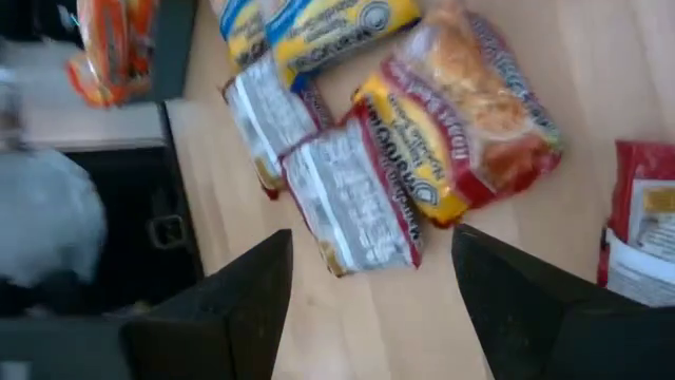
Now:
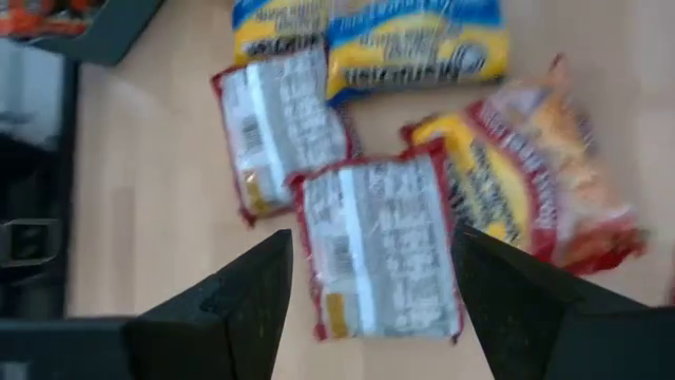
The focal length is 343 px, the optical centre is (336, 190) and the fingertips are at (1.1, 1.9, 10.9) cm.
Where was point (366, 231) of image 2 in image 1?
[328, 190]
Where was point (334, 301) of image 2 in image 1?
[326, 247]
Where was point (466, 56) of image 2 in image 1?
[371, 16]
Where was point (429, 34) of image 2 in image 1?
[334, 9]
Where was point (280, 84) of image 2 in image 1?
[255, 87]
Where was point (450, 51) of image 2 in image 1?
[356, 16]
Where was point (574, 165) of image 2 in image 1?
[469, 96]
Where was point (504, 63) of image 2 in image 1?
[411, 7]
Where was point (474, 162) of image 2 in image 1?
[393, 113]
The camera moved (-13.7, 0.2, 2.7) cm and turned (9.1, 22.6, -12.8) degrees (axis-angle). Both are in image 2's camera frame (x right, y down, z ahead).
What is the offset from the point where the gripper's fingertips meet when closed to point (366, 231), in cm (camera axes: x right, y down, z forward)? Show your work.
Match in image 1: (328, 190)
Lens distortion: small
Without the rotation = (328, 190) rotated by (-9.1, -22.6, 12.8) degrees = (177, 229)
Shift in x = 177 - 366 = -189 px
Pixels from centre = 177 - 336 = -159 px
Depth = (focal length × move right - pixels from centre × move ahead) / shift = (343 × (-13.7) - (-159) × 2.7) / (-189) = (-4699.1 - (-429.3)) / (-189) = -4269.8 / (-189) = 22.6 cm
Right of the camera = (x - centre x) × depth / focal length = (366 - 336) × 22.6 / 343 = 2.0 cm
Down from the camera = (y - centre y) × depth / focal length = (231 - 190) × 22.6 / 343 = 2.7 cm
From the fingertips = (right, down, depth) - fingertips = (2.0, 2.7, 22.6) - (1.1, 1.9, 10.9) = (0.9, 0.8, 11.7) cm
Between the fingers? no
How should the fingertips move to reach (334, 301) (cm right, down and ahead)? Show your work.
Match in image 1: (326, 247)
Lens distortion: small
Without the rotation = (326, 247) rotated by (-9.1, -22.6, 12.8) degrees = (157, 294)
Shift in x = 157 - 334 = -177 px
Pixels from centre = 157 - 336 = -179 px
Depth = (focal length × move right - pixels from centre × move ahead) / shift = (343 × (-13.7) - (-179) × 2.7) / (-177) = (-4699.1 - (-483.3)) / (-177) = -4215.8 / (-177) = 23.8 cm
Right of the camera = (x - centre x) × depth / focal length = (334 - 336) × 23.8 / 343 = -0.1 cm
Down from the camera = (y - centre y) × depth / focal length = (301 - 190) × 23.8 / 343 = 7.7 cm
From the fingertips = (right, down, depth) - fingertips = (-0.1, 7.7, 23.8) - (1.1, 1.9, 10.9) = (-1.2, 5.8, 12.9) cm
Between the fingers? no
